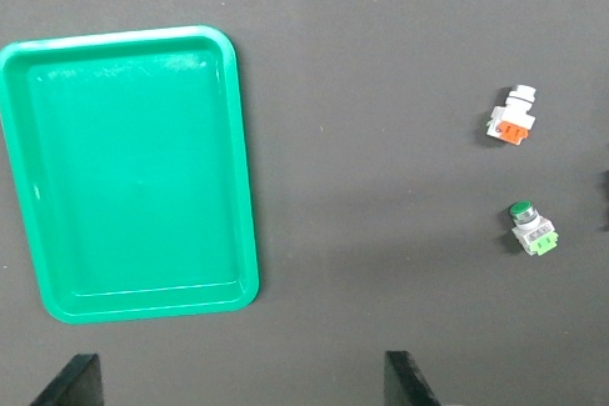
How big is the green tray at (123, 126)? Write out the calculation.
True size ≈ 33.2 cm
Edge pixels: (110, 34), (140, 317)
Apparent size = √((140 - 110)² + (317 - 34)²) = 285 px
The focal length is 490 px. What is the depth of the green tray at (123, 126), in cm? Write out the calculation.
Depth = focal length · true size / apparent size = 490 · 33.2 / 285 = 57.1 cm
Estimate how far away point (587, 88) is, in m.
0.56
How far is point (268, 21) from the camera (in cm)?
54.0
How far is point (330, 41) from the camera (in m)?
0.55
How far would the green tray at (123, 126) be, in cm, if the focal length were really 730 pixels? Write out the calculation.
Depth = focal length · true size / apparent size = 730 · 33.2 / 285 = 85.0 cm
